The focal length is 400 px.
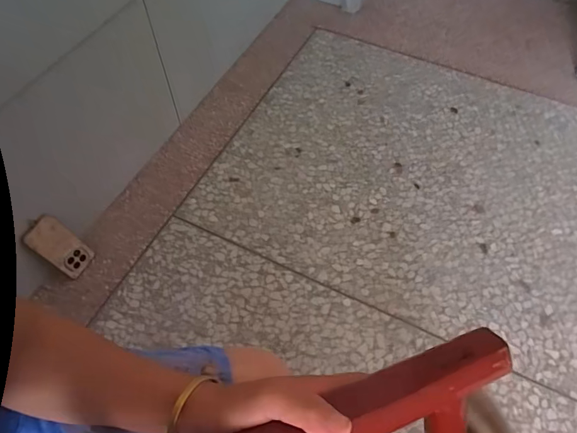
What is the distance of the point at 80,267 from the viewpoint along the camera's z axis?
3.289 feet

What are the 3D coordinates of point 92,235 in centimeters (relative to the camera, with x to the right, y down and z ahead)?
(-52.3, 5.1, 107.3)

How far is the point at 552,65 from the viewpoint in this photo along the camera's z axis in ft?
4.628

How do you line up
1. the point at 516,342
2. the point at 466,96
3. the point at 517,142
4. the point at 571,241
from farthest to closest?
1. the point at 466,96
2. the point at 517,142
3. the point at 571,241
4. the point at 516,342

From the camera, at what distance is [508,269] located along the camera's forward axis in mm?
1015

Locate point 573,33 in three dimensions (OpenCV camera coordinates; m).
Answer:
(1.030, -0.661, 1.450)

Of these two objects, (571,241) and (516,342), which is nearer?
(516,342)

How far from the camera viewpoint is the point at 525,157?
119.5cm

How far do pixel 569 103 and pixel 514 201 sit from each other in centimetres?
53.4

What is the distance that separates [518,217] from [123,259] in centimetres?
104.9

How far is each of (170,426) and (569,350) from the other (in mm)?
942

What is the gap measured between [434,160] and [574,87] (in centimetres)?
63.1

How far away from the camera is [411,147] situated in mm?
1209

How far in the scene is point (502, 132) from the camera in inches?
49.31

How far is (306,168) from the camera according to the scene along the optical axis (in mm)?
1176

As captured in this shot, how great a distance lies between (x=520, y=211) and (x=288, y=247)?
0.641 meters

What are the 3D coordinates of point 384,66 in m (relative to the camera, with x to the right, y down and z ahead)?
(0.341, -0.534, 1.427)

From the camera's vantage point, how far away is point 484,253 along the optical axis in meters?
1.029

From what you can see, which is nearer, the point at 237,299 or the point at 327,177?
the point at 237,299

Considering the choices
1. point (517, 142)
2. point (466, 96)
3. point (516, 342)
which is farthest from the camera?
point (466, 96)

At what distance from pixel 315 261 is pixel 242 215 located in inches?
9.38

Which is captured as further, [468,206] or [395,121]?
[395,121]

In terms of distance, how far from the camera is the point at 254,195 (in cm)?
112.8
